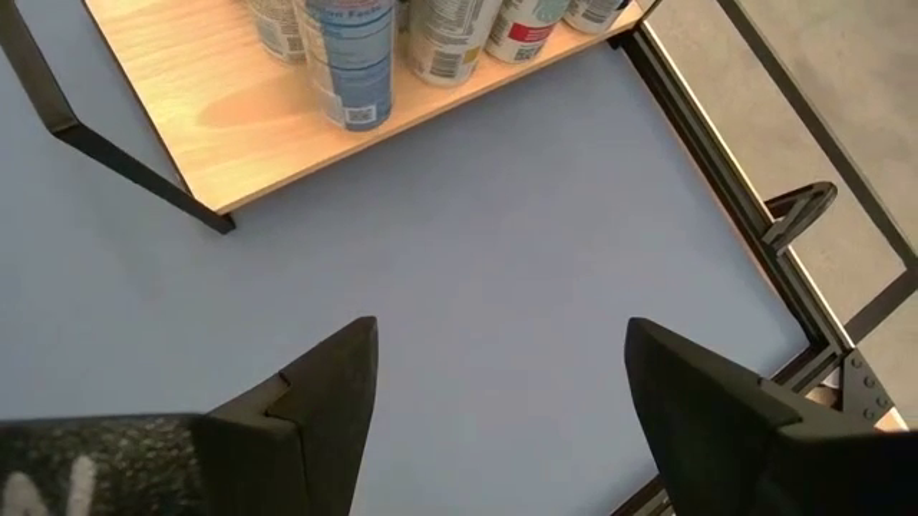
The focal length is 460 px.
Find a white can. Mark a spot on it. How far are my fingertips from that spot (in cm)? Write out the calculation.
Where the fingertips would meet: at (506, 339), depth ~ 10.9 cm
White can: at (451, 22), depth ~ 28.0 cm
Forward = object depth - fingertip depth = 28.0 - 10.9 = 17.1 cm
Right of the fingertips ~ -1.7 cm
Down from the fingertips ~ -16.3 cm
Distance = sqrt(forward**2 + right**2 + down**2) = sqrt(17.1**2 + (-1.7)**2 + (-16.3)**2) = 23.7 cm
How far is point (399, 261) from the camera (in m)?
0.374
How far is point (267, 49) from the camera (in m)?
0.328
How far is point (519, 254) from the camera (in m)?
0.399
